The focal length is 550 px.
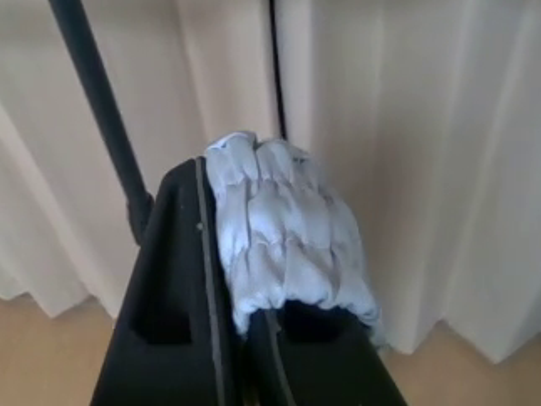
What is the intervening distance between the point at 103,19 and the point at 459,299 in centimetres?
84.6

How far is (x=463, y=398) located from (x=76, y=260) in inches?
33.34

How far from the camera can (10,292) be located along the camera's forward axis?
1.36 m

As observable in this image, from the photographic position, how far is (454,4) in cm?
60.1

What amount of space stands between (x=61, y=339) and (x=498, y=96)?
109.3 cm

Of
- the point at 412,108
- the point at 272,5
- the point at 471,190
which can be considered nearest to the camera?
the point at 272,5

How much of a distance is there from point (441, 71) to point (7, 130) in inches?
24.48

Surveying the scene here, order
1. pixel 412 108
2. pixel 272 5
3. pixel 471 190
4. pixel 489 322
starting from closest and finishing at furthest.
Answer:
1. pixel 272 5
2. pixel 412 108
3. pixel 471 190
4. pixel 489 322

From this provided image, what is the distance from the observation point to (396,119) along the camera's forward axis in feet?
2.52

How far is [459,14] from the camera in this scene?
607 millimetres

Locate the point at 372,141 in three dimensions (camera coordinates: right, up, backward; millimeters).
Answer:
(140, 88, -821)

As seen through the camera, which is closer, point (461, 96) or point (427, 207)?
point (461, 96)

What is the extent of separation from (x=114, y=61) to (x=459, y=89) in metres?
0.41

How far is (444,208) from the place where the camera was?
0.87m

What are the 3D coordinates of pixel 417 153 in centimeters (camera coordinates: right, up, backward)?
(19.2, 6.7, -78.7)

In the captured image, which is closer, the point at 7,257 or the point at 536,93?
the point at 536,93

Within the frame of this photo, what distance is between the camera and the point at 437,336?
4.156 feet

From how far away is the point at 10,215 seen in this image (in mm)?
1043

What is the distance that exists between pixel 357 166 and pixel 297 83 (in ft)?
0.75

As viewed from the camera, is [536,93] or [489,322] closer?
[536,93]

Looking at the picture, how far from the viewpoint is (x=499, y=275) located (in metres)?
1.01

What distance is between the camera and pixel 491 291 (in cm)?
104.6

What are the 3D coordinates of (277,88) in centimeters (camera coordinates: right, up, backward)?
(0.5, 14.3, -69.7)
